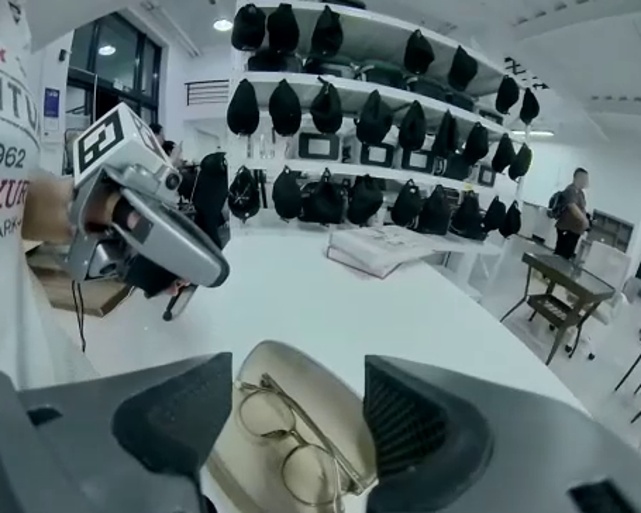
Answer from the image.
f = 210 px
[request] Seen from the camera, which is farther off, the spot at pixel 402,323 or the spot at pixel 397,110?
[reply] spot at pixel 397,110
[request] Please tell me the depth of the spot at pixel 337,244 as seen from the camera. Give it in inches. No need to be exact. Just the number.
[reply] 22
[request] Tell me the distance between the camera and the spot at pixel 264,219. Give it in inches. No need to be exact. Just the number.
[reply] 46
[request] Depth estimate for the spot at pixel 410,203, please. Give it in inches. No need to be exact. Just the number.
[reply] 42
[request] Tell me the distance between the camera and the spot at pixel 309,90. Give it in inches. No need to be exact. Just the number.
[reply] 34
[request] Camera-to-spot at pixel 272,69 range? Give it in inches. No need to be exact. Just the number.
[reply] 33
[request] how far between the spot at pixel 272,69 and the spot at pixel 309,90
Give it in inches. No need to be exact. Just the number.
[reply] 9
